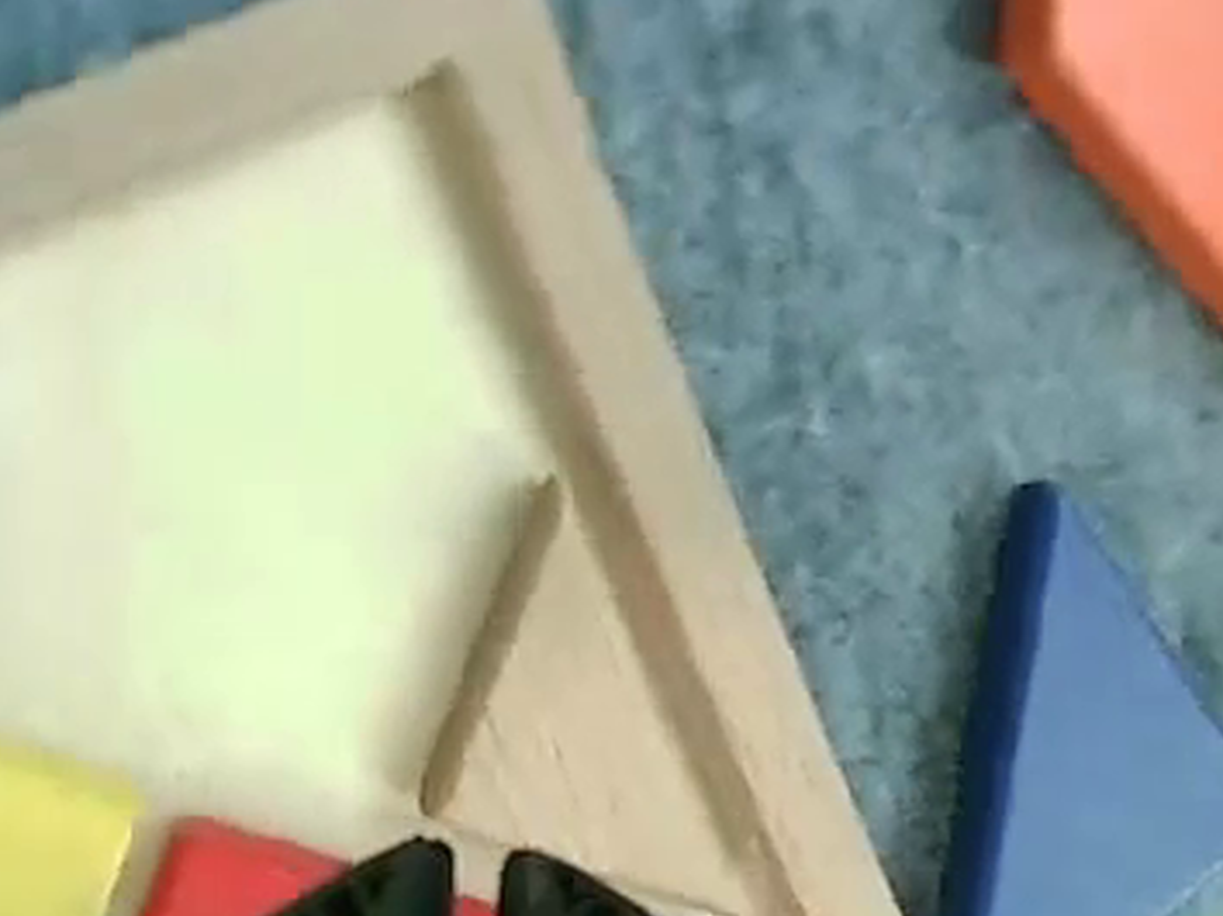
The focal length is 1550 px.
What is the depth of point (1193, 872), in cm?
16.5
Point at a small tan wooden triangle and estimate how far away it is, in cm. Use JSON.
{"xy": [561, 758], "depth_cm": 15.3}
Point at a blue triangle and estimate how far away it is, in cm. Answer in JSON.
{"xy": [1107, 800], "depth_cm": 16.1}
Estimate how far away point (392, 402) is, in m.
0.14
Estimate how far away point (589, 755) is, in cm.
15.3
